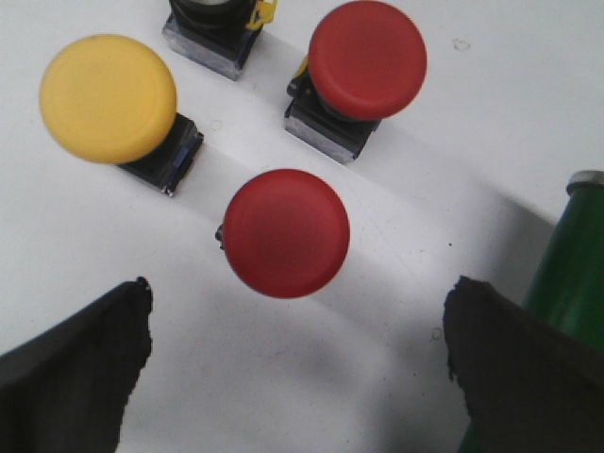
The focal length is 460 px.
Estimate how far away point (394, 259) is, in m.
0.22
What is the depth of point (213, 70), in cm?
21.4
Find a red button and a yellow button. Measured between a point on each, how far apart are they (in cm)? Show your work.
Red button: at (286, 230), depth: about 13.6 cm
Yellow button: at (108, 92), depth: about 13.4 cm
Gap in the image plane: about 6.5 cm
Depth gap = 13.6 - 13.4 = 0.2 cm
Straight-line distance = sqrt(gap in the image plane^2 + depth gap^2) = sqrt(6.5^2 + 0.2^2) = 6.5 cm
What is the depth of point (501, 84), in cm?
23.3
